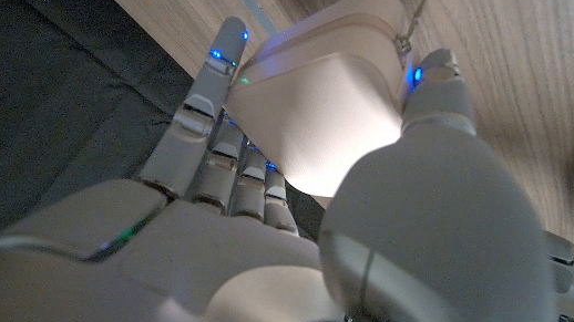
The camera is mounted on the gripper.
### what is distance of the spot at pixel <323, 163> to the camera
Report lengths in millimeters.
Somewhere near 130 millimetres.

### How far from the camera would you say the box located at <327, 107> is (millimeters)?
Approximately 103 millimetres.

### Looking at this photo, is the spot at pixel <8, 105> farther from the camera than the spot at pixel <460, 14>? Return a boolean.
true

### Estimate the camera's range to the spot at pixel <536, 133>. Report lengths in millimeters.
About 229 millimetres.

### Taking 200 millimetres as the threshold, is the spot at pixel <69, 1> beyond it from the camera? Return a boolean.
true

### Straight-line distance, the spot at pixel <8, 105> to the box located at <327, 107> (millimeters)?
579 millimetres

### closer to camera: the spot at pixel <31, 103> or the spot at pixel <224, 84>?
The spot at pixel <224, 84> sits closer.

